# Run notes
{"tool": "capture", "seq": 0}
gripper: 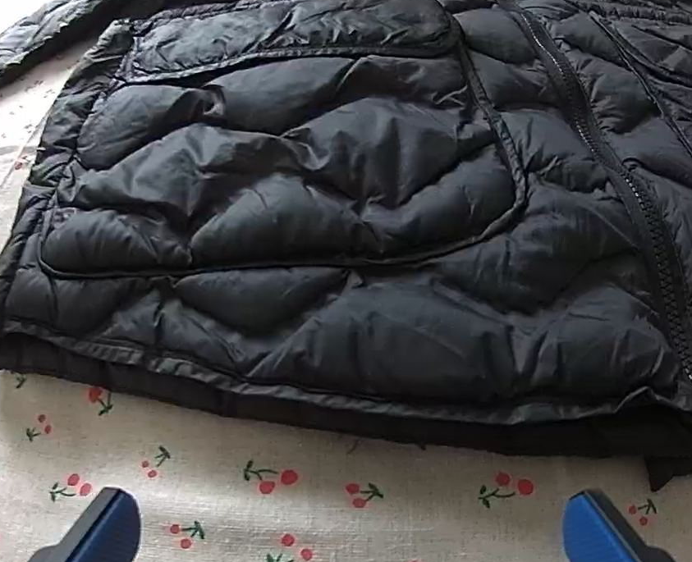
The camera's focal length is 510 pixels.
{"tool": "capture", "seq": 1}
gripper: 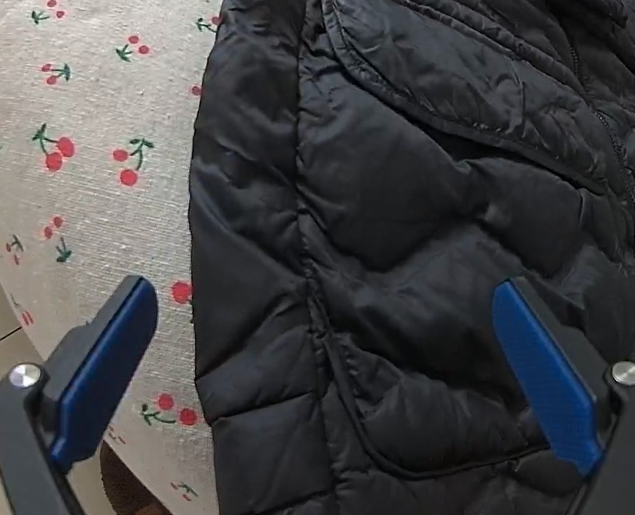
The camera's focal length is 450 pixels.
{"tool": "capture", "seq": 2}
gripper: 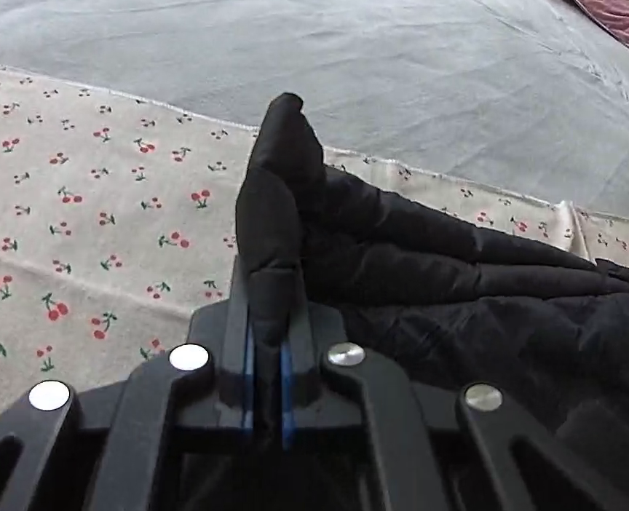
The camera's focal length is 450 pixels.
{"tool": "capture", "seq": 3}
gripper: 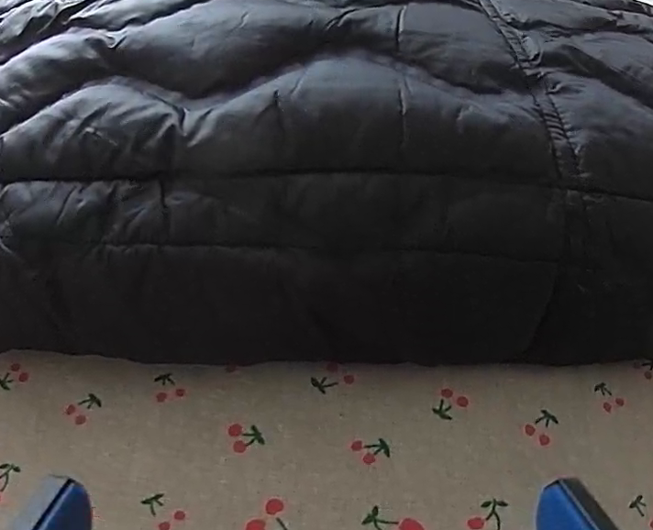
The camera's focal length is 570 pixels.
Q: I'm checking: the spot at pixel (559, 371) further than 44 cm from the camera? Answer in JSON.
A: {"answer": false}
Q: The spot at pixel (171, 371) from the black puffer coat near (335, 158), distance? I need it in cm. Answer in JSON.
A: {"answer_cm": 10}
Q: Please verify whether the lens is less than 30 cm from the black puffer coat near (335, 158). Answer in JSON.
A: {"answer": true}
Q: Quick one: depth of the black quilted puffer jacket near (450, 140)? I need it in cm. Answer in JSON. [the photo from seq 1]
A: {"answer_cm": 18}
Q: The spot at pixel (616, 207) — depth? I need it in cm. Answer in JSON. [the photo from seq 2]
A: {"answer_cm": 43}
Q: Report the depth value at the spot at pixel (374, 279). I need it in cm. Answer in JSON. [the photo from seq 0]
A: {"answer_cm": 17}
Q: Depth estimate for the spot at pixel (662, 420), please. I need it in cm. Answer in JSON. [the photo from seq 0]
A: {"answer_cm": 13}
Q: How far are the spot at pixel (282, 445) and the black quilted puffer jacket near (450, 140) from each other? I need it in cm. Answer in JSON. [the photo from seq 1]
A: {"answer_cm": 14}
